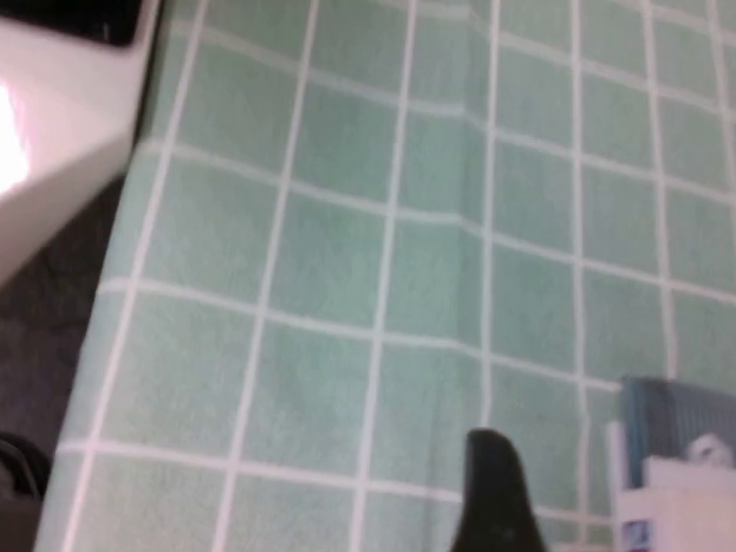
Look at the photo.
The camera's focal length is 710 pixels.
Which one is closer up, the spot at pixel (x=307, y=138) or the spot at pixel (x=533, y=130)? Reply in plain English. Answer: The spot at pixel (x=307, y=138) is closer to the camera.
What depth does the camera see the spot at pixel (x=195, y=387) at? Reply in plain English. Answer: Looks like 256mm.
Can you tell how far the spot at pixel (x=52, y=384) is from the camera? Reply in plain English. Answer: It's roughly 737mm from the lens.
